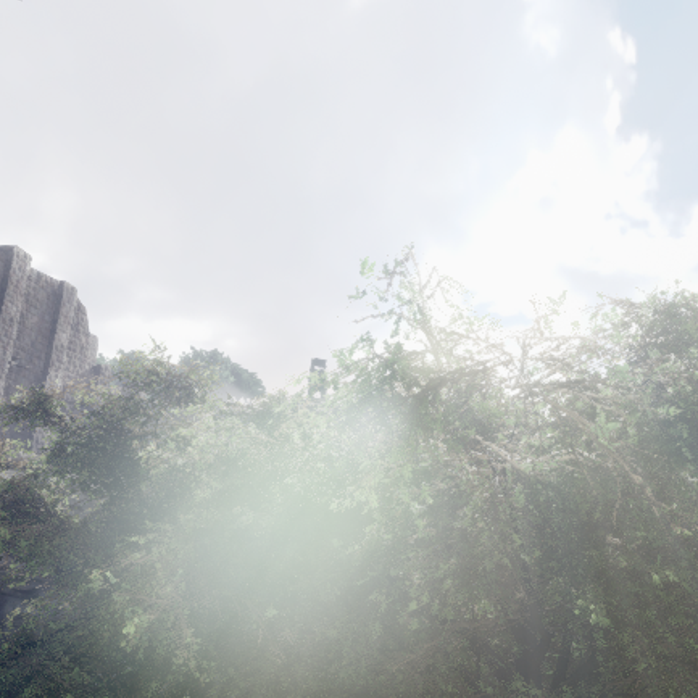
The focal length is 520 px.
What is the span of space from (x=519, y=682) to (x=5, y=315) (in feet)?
112

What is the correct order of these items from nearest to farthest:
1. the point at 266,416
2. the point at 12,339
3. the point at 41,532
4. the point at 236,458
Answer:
the point at 236,458, the point at 41,532, the point at 266,416, the point at 12,339

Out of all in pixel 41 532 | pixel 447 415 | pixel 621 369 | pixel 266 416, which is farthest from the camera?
pixel 266 416

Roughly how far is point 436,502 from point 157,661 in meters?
7.43

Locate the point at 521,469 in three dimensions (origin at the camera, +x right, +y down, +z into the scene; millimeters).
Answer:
(1267, 890, 3555)

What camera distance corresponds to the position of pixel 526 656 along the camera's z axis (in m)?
6.65

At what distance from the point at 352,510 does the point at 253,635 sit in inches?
172

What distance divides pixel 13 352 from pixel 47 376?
2.61 meters

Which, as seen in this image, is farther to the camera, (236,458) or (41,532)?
(41,532)

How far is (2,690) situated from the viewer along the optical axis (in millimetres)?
8799

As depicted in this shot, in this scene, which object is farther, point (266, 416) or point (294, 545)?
point (266, 416)

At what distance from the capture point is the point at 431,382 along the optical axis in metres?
3.00

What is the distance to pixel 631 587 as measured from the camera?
4.01 meters

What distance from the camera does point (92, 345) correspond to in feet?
154

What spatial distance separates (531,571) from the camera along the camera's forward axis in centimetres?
452

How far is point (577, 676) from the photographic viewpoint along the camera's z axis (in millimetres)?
6002

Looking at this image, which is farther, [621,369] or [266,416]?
[266,416]

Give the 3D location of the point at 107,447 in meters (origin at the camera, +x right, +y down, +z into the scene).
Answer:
(-4.46, 1.93, 10.21)

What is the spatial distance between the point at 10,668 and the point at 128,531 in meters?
2.64

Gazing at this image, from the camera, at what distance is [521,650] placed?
6.72 metres

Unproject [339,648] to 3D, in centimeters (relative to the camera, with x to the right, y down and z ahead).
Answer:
(-8, 387, 639)

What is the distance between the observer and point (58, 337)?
35.6m

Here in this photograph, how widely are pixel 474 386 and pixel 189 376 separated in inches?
346
